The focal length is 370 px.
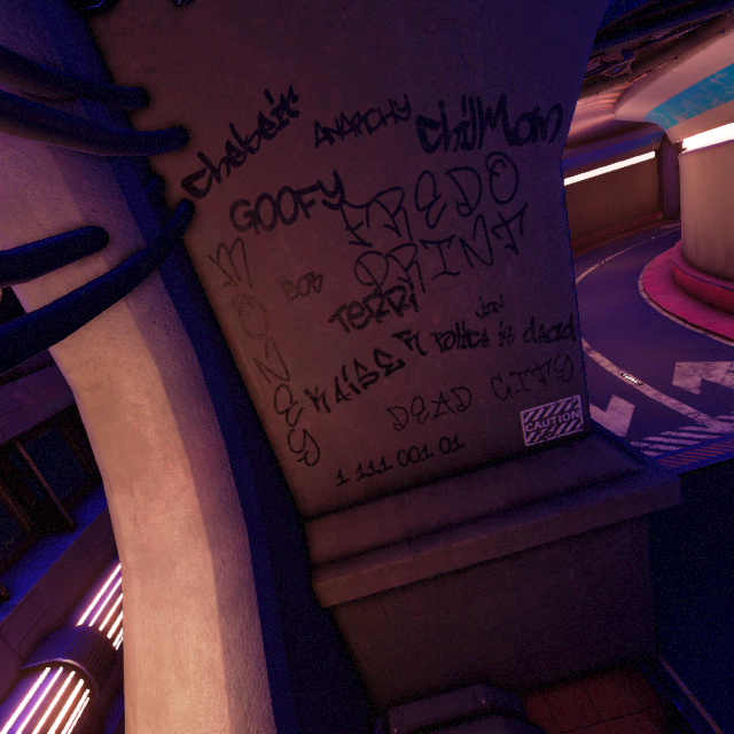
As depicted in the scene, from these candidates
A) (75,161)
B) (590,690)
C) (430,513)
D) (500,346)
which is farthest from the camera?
(590,690)

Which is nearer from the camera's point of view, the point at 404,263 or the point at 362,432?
the point at 404,263

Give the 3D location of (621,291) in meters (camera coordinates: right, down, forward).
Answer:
(18.02, -5.33, 26.03)

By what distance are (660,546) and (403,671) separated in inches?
261

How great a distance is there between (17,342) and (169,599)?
93.8 inches

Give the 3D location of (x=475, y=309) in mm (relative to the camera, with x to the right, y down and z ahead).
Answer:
(1423, -761, 4820)

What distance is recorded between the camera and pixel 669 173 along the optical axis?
44969mm

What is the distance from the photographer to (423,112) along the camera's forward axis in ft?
13.5

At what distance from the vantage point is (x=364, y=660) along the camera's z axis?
5988 millimetres

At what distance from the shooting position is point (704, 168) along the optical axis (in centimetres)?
1878

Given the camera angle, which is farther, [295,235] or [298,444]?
[298,444]

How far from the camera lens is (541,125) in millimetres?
4230

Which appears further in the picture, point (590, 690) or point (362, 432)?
point (590, 690)

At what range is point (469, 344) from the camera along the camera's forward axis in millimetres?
4961

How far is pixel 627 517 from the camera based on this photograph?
5133mm

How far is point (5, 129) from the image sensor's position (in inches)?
65.1

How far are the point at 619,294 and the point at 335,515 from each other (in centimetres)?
2804

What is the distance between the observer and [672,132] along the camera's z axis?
2098 cm

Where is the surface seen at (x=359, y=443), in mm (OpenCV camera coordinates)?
(-107, 1098, 5285)

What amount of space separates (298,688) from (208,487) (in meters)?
2.49

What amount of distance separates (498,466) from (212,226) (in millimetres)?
5064

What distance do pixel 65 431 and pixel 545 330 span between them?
795 cm

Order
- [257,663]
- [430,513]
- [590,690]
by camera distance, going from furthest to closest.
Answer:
[590,690] → [430,513] → [257,663]
